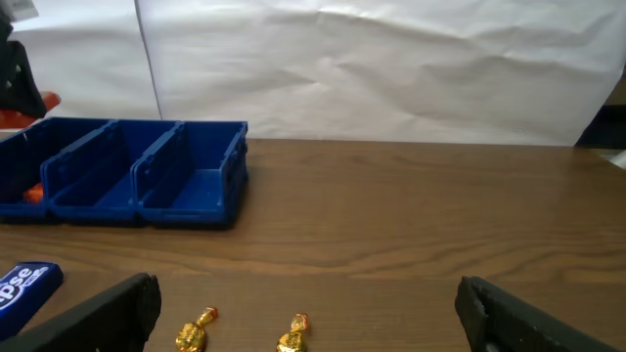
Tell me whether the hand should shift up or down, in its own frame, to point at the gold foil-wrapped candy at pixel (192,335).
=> down
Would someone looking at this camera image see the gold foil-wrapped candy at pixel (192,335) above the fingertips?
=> no
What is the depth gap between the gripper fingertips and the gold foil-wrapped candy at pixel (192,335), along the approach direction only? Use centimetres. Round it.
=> 9 cm
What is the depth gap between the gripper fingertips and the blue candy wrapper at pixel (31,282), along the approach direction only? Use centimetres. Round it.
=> 13 cm
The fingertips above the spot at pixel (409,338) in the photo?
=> yes
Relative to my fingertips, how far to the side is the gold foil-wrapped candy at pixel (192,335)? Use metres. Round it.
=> 0.10 m to the left
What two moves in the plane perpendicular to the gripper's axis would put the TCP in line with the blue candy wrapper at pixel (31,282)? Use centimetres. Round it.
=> 25 cm to the left, then 14 cm down
